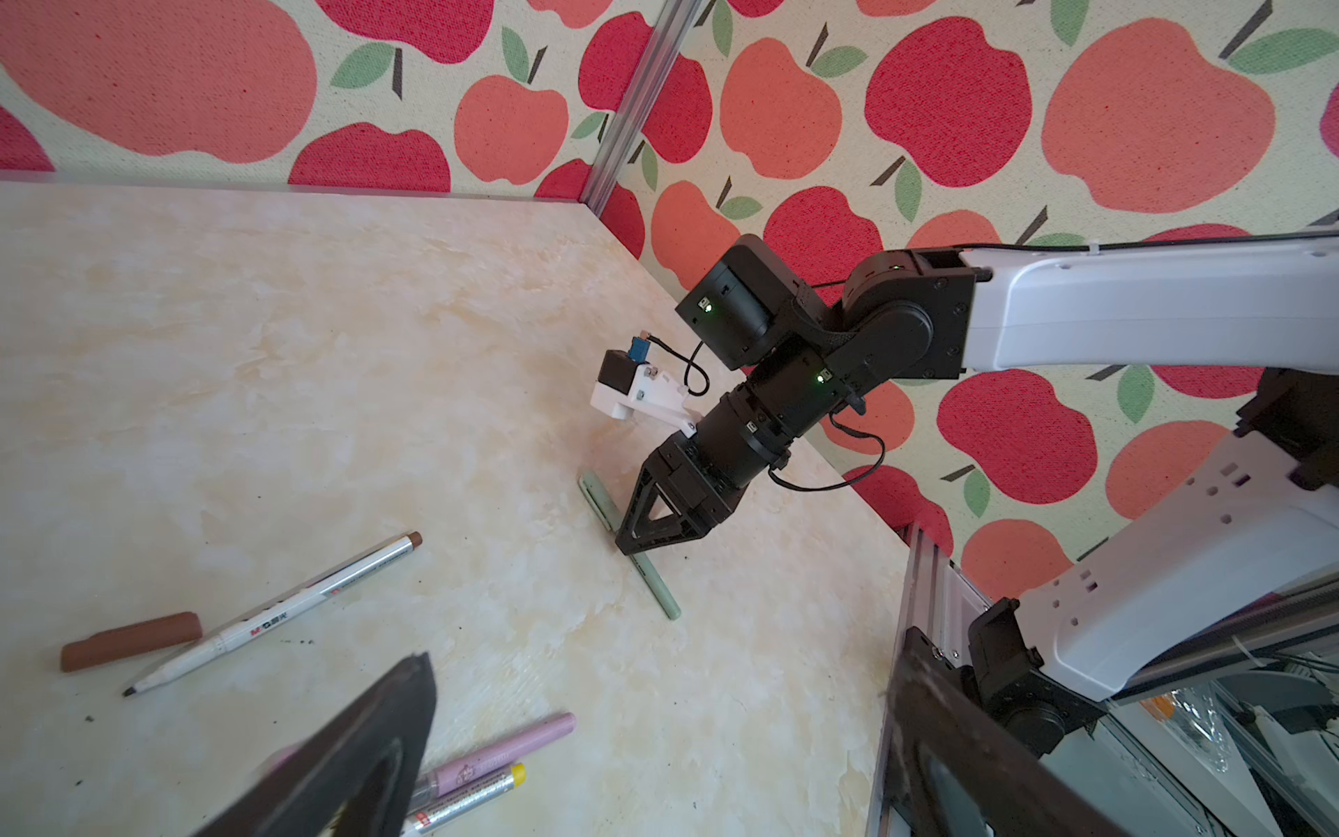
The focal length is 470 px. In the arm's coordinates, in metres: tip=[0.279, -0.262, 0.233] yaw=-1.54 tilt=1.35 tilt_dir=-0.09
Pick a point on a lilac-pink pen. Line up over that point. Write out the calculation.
Lilac-pink pen: at (499, 750)
Spot straight below the gripper: below the picture
Offset right in the picture ≈ 0.022 m
Offset up in the picture ≈ 0.042 m
Picture right, in the arm's axes = (cos(yaw), sin(yaw)) = (cos(-1.54), sin(-1.54)) = (0.031, -1.000)
Picture up, in the arm's axes = (-sin(yaw), cos(yaw)) = (1.000, 0.031)
Move = offset right × picture right + offset up × picture up = 0.022 × (0.031, -1.000) + 0.042 × (1.000, 0.031) = (0.043, -0.021) m
Goal = tip + move = (0.279, -0.262) + (0.043, -0.021) = (0.322, -0.283) m
Distance to move = √(0.043² + (-0.021)²) = 0.048 m
Lined up already (within 0.02 m)? 0.048 ≥ 0.02, so no
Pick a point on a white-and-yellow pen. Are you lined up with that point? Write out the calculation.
White-and-yellow pen: at (471, 794)
Spot straight below the gripper: below the picture
Offset right in the picture ≈ 0.013 m
Offset up in the picture ≈ 0.023 m
Picture right, in the arm's axes = (cos(yaw), sin(yaw)) = (cos(-1.54), sin(-1.54)) = (0.031, -1.000)
Picture up, in the arm's axes = (-sin(yaw), cos(yaw)) = (1.000, 0.031)
Move = offset right × picture right + offset up × picture up = 0.013 × (0.031, -1.000) + 0.023 × (1.000, 0.031) = (0.023, -0.012) m
Goal = tip + move = (0.279, -0.262) + (0.023, -0.012) = (0.302, -0.274) m
Distance to move = √(0.023² + (-0.012)²) = 0.026 m
Lined up (within 0.02 m)? 0.026 ≥ 0.02, so no
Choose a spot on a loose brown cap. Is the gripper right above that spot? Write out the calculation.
Loose brown cap: at (131, 642)
Spot straight below the gripper: below the picture
Offset right in the picture ≈ -0.149 m
Offset up in the picture ≈ 0.059 m
Picture right, in the arm's axes = (cos(yaw), sin(yaw)) = (cos(-1.54), sin(-1.54)) = (0.031, -1.000)
Picture up, in the arm's axes = (-sin(yaw), cos(yaw)) = (1.000, 0.031)
Move = offset right × picture right + offset up × picture up = -0.149 × (0.031, -1.000) + 0.059 × (1.000, 0.031) = (0.054, 0.151) m
Goal = tip + move = (0.279, -0.262) + (0.054, 0.151) = (0.333, -0.111) m
Distance to move = √(0.054² + 0.151²) = 0.160 m
Lined up (within 0.02 m)? 0.160 ≥ 0.02, so no
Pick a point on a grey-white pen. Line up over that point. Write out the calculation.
Grey-white pen: at (276, 616)
Spot straight below the gripper: below the picture
Offset right in the picture ≈ -0.105 m
Offset up in the picture ≈ 0.081 m
Picture right, in the arm's axes = (cos(yaw), sin(yaw)) = (cos(-1.54), sin(-1.54)) = (0.031, -1.000)
Picture up, in the arm's axes = (-sin(yaw), cos(yaw)) = (1.000, 0.031)
Move = offset right × picture right + offset up × picture up = -0.105 × (0.031, -1.000) + 0.081 × (1.000, 0.031) = (0.078, 0.108) m
Goal = tip + move = (0.279, -0.262) + (0.078, 0.108) = (0.357, -0.154) m
Distance to move = √(0.078² + 0.108²) = 0.133 m
Lined up already (within 0.02 m)? 0.133 ≥ 0.02, so no
